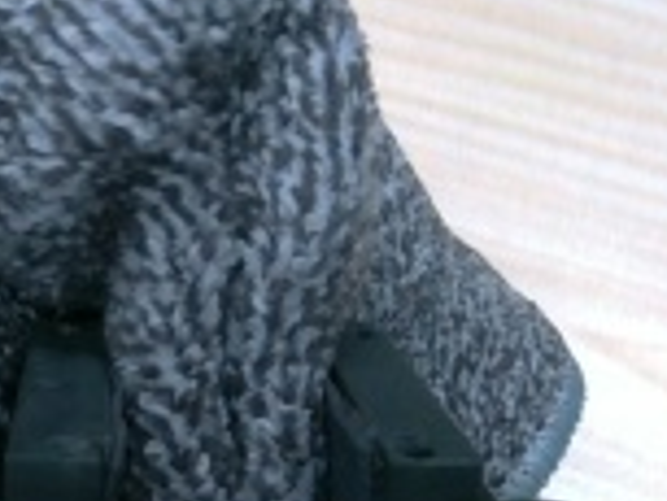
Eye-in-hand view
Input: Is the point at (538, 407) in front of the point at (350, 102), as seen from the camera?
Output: No
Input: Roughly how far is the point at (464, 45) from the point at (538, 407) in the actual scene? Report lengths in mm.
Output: 142
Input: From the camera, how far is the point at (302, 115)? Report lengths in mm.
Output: 88
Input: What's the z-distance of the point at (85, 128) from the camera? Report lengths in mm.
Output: 81
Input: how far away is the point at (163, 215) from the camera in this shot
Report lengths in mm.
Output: 85
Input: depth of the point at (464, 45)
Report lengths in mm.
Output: 255
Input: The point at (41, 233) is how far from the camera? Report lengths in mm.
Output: 85
